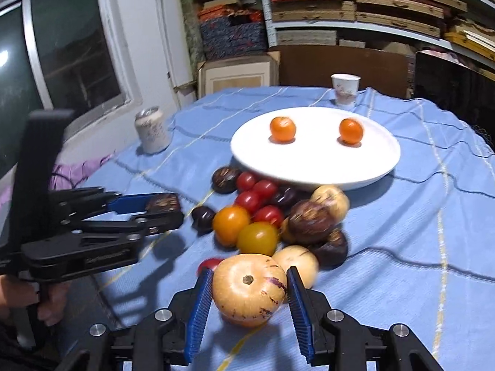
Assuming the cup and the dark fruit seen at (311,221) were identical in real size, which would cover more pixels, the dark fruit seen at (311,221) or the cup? the dark fruit
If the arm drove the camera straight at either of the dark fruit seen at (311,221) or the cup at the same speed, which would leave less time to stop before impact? the dark fruit
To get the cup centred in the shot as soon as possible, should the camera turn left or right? right
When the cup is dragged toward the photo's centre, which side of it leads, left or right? left
